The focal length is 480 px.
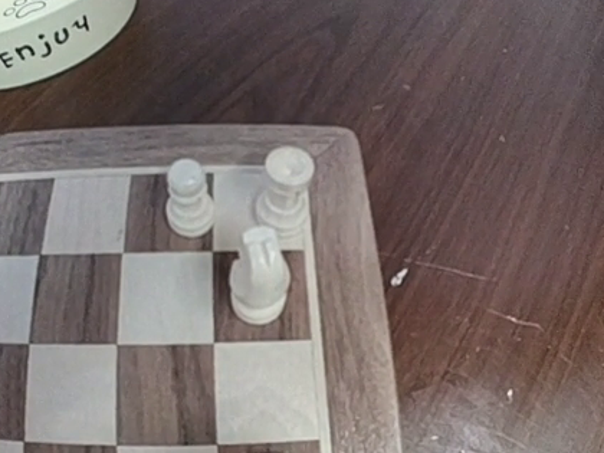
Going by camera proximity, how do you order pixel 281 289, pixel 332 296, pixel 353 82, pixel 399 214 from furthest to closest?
pixel 353 82
pixel 399 214
pixel 332 296
pixel 281 289

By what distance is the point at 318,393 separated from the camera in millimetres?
138

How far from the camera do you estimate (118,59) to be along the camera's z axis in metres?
0.227

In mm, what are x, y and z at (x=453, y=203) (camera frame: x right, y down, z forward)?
(67, -11, 207)

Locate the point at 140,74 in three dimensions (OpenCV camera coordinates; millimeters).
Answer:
(-79, -76, 223)

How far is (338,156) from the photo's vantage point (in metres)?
0.180

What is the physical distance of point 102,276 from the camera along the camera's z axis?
0.146 m

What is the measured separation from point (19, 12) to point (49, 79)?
0.059m

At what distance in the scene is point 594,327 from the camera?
0.187 meters

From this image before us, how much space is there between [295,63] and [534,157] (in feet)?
0.428

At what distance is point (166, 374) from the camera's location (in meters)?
0.134

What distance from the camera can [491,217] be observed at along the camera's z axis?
206 mm

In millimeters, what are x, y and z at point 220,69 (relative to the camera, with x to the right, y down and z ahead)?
(-40, -78, 229)

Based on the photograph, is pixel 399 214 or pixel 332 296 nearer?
pixel 332 296

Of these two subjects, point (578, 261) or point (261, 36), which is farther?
point (261, 36)

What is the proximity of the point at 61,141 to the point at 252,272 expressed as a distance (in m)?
0.103

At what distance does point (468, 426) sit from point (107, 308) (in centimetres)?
13.3

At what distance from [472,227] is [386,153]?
0.051 meters

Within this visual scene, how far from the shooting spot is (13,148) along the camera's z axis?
0.165 meters

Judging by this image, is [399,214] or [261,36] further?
[261,36]

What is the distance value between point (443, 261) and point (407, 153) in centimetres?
5.5

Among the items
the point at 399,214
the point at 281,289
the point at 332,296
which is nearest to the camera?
the point at 281,289

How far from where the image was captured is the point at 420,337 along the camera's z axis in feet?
0.577
